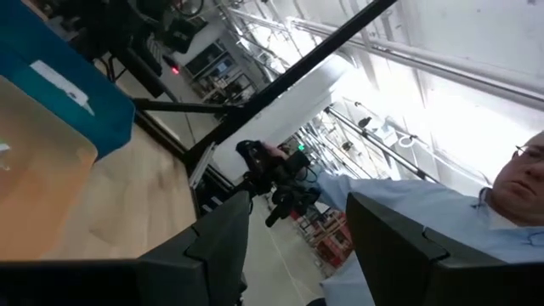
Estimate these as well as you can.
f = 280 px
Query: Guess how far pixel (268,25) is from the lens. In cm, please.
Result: 427 centimeters
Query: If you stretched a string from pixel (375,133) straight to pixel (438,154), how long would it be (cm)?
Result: 91 centimeters
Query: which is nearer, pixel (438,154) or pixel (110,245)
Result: Pixel (110,245)
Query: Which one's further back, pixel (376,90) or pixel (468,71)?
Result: Pixel (376,90)
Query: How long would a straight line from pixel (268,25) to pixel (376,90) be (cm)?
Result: 195 centimeters
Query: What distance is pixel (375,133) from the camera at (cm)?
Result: 418 centimeters
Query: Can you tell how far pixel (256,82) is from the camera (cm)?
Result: 409 centimeters
